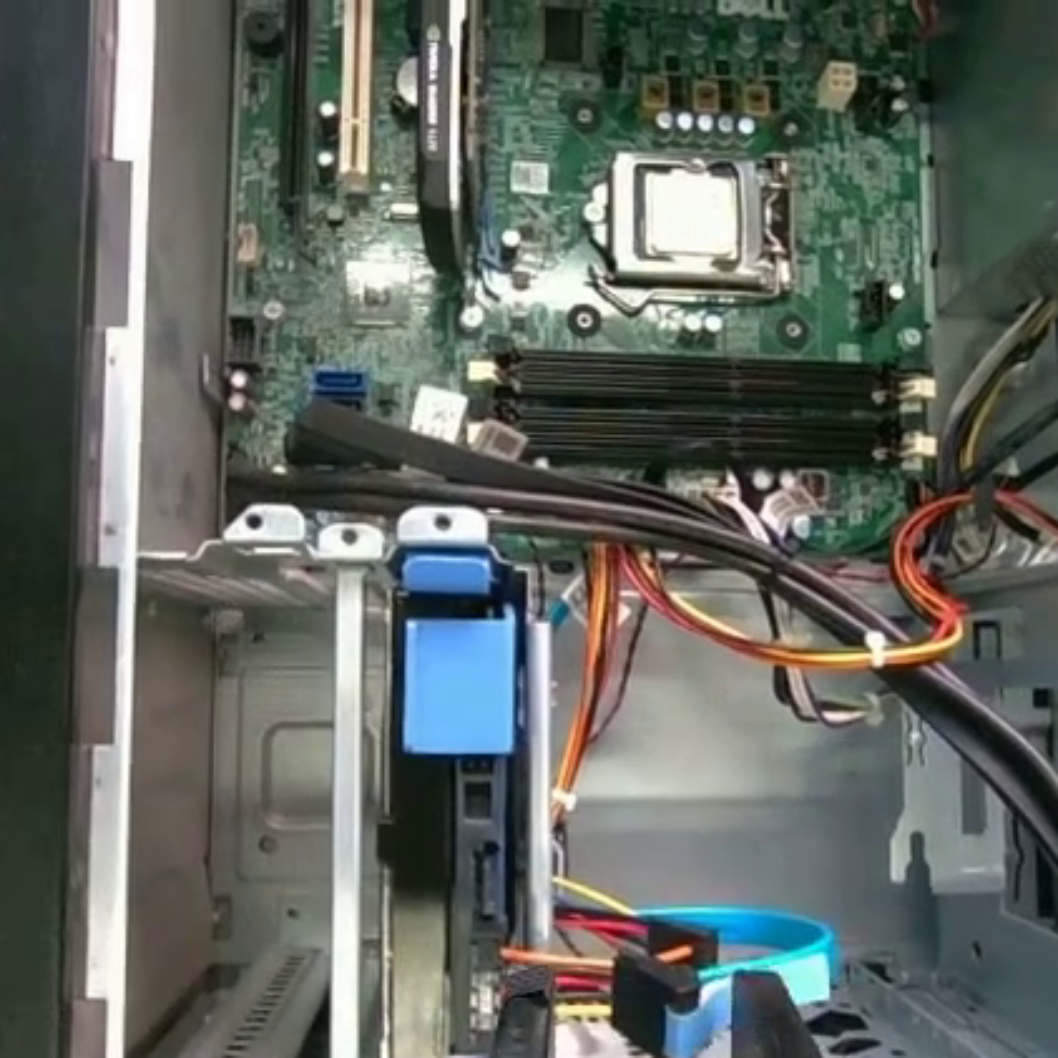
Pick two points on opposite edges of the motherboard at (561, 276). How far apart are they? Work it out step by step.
True span ≈ 24.3 cm
Edges: (229, 276), (921, 276)
Span in pixels = 921 - 229 = 692 px
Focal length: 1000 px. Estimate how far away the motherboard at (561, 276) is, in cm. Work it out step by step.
Depth = focal length × true span / span in pixels = 1000 × 24.3 / 692 = 35.1 cm
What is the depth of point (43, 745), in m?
0.169
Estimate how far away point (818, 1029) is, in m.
0.304
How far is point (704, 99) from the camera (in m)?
0.350
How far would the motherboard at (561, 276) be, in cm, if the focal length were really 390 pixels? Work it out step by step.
Depth = focal length × true span / span in pixels = 390 × 24.3 / 692 = 13.7 cm
